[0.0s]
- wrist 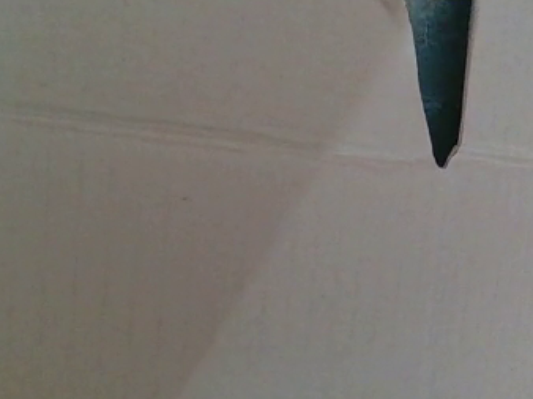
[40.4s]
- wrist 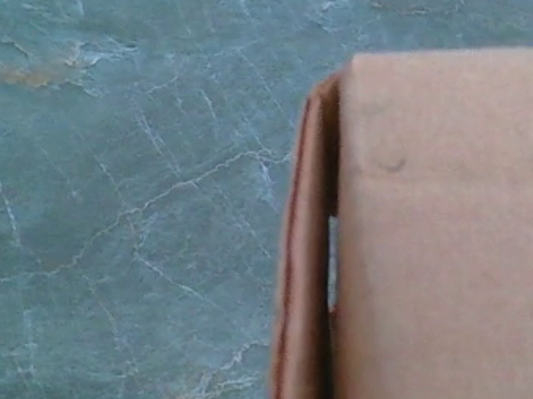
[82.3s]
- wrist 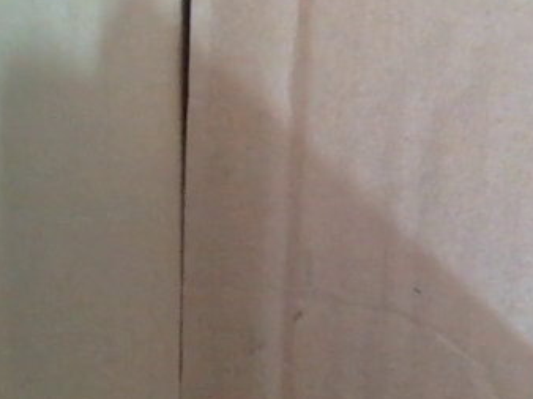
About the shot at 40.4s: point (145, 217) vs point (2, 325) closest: point (2, 325)
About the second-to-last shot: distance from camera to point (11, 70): 7 in
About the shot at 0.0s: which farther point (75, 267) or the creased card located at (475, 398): the creased card located at (475, 398)
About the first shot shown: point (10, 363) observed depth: 4 in
